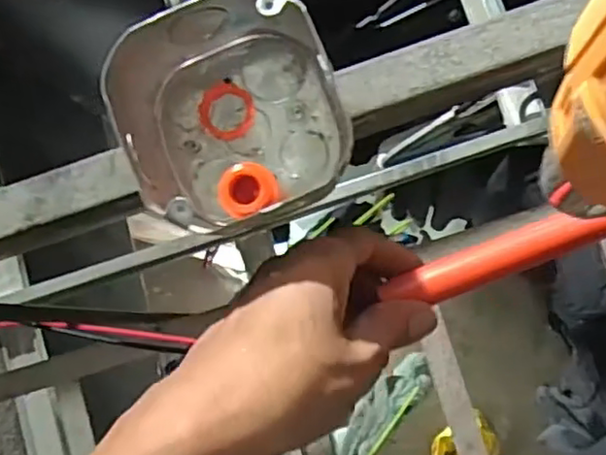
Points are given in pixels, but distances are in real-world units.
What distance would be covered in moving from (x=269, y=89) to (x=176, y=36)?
0.048 m

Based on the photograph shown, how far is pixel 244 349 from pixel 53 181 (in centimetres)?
13.9

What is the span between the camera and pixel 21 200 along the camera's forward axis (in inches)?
12.50

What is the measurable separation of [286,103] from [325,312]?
105 mm

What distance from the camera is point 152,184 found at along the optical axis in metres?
0.281

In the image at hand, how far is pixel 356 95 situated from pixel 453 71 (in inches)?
1.80

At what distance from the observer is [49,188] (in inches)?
12.51

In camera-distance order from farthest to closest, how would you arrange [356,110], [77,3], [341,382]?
[77,3] → [356,110] → [341,382]

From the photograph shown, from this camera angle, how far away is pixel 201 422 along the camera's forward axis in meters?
0.227

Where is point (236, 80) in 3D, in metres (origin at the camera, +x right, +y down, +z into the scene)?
(-0.031, -0.070, 0.311)

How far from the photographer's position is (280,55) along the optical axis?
30.9cm

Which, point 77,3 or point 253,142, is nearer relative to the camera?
point 253,142

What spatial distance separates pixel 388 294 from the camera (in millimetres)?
319

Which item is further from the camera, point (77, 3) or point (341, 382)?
point (77, 3)

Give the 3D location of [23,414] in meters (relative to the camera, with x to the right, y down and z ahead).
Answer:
(-0.422, 0.284, 0.991)

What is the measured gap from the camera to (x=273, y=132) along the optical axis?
307 millimetres

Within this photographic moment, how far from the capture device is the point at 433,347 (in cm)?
58.3

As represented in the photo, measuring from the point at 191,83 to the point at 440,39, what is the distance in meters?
0.119

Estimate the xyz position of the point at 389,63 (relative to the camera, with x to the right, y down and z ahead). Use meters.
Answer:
(0.040, -0.076, 0.301)

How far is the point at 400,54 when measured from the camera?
0.301m

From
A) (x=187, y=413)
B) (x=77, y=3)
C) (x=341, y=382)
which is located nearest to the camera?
(x=187, y=413)

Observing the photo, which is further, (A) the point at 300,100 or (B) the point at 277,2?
(A) the point at 300,100

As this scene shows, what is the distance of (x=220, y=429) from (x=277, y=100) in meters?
0.154
